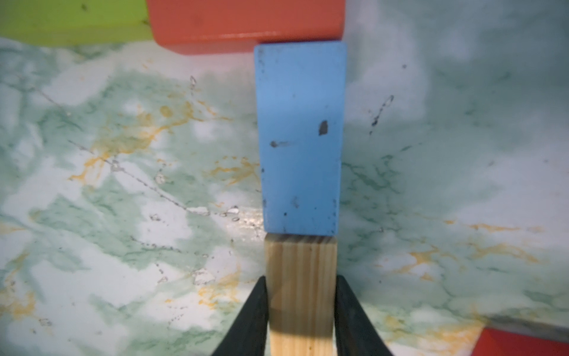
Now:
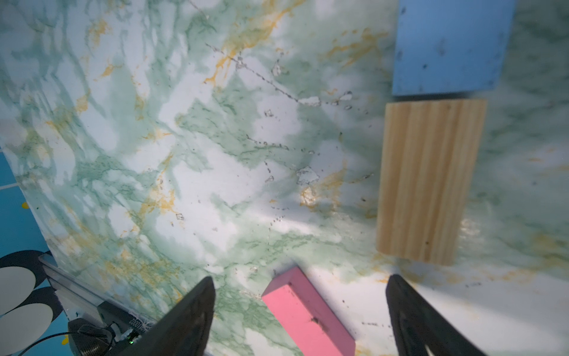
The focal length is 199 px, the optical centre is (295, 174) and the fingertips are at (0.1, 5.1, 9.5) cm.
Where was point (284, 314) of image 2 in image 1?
out of view
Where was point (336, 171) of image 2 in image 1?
[232, 272]
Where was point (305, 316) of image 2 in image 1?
out of view
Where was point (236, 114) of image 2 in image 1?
[115, 215]
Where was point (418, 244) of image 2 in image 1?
[304, 349]
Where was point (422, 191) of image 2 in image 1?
[299, 307]
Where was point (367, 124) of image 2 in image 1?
[255, 234]
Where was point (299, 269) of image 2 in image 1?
out of view
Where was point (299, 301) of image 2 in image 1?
out of view
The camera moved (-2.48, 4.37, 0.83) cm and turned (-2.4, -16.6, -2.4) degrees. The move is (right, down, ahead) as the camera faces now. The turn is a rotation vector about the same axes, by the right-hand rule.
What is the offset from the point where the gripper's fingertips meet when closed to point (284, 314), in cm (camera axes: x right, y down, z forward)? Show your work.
In image 1: out of view, so can't triangulate
Estimated depth: about 12.5 cm
Right of the camera: about -0.7 cm
Down from the camera: about 8.2 cm
From the fingertips = (right, down, depth) - fingertips = (-0.7, 8.2, 12.5) - (0.1, 5.1, 9.5) = (-0.8, 3.1, 3.0) cm
Is that point where the fingertips would close? no
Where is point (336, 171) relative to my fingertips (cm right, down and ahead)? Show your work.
In image 1: (232, 272)
Lens distortion: small
Without the rotation = (232, 272) rotated by (2.4, 16.6, 2.4) degrees = (289, 256)
Parallax in y = 256 - 171 = 85 px
Pixels from centre = 256 - 174 = 82 px
Depth = (focal length * move down - pixels from centre * move ahead) / parallax = (199 * 4.37 - 82 * 0.83) / 85 = (869.63 - 68.06) / 85 = 801.57 / 85 = 9.4 cm
Right of the camera = (x - centre x) * depth / focal length = (336 - 295) * 9.4 / 199 = 1.9 cm
Down from the camera = (y - centre y) * depth / focal length = (171 - 174) * 9.4 / 199 = -0.1 cm
From the fingertips = (right, down, depth) - fingertips = (1.9, -0.1, 9.4) - (0.1, 5.1, 9.5) = (1.8, -5.2, -0.1) cm
Is that point where the fingertips would close? no
